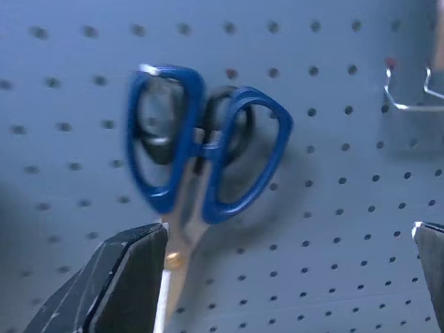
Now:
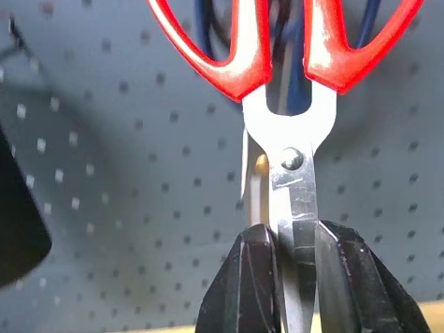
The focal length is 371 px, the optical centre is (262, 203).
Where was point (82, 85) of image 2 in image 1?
out of view
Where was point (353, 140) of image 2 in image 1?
[254, 237]
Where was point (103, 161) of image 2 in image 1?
out of view
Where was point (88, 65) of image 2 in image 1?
out of view
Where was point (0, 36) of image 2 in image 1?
out of view
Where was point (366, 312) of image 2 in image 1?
on the gripper
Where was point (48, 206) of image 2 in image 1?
out of view
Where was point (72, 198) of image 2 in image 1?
out of view
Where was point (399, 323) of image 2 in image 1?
on the gripper
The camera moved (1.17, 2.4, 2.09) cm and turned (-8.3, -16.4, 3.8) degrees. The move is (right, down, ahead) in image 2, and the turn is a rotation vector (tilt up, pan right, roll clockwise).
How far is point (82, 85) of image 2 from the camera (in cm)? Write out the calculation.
Match in image 1: out of view, so can't triangulate
Depth: about 22.5 cm
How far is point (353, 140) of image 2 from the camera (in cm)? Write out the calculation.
Match in image 1: (254, 237)
Lens distortion: small
Without the rotation = (254, 237) rotated by (8.3, 16.4, -3.8) degrees = (363, 180)
Disparity in y = 180 - 140 = 40 px
Pixels from centre = 180 - 203 = -23 px
Depth = (focal length * move down - pixels from centre * move ahead) / disparity = (371 * 2.4 - (-23) * 2.09) / 40 = (890.4 - (-48.07)) / 40 = 938.47 / 40 = 23.5 cm
